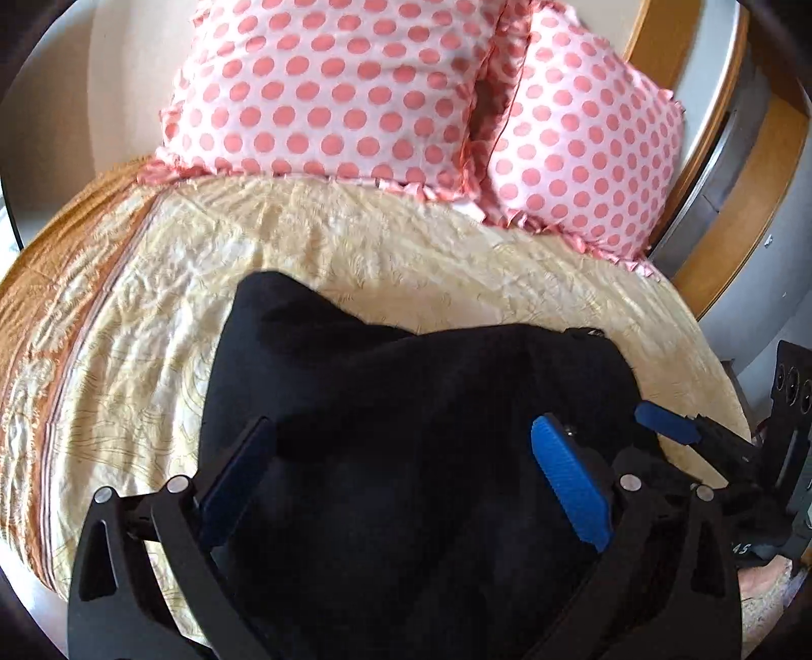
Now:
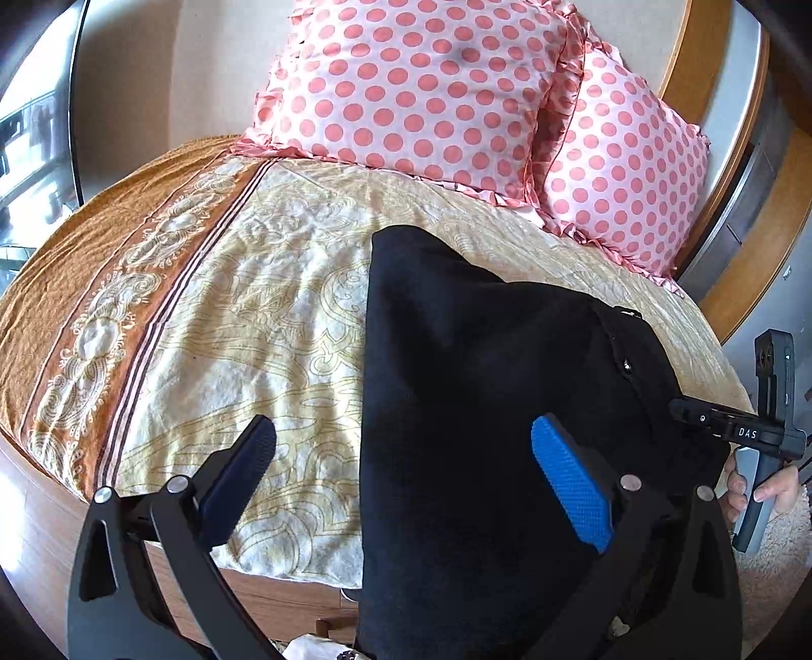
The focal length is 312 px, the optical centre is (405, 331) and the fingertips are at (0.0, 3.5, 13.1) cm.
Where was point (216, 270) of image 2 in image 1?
[93, 354]
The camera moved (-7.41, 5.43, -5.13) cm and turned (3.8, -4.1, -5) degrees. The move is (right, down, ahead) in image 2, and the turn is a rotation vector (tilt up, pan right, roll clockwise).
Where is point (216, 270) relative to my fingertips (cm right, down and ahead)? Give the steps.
In image 1: (93, 354)
Lens distortion: too large to triangulate
Depth ≈ 20.9 cm
Right of the camera ≈ -14.8 cm
Down from the camera ≈ -4.8 cm
From the fingertips = (right, down, depth) - fingertips = (-14.8, -4.8, 20.9) - (0.0, 3.5, 13.1) = (-14.8, -8.3, 7.8) cm
Between the fingers? no
